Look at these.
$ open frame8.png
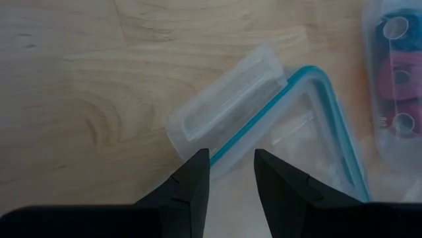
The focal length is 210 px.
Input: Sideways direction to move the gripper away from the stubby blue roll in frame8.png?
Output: left
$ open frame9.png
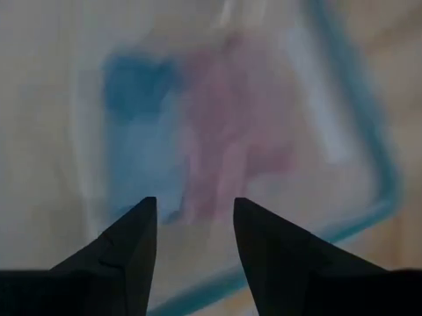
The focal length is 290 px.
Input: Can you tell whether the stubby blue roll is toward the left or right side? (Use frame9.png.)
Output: left
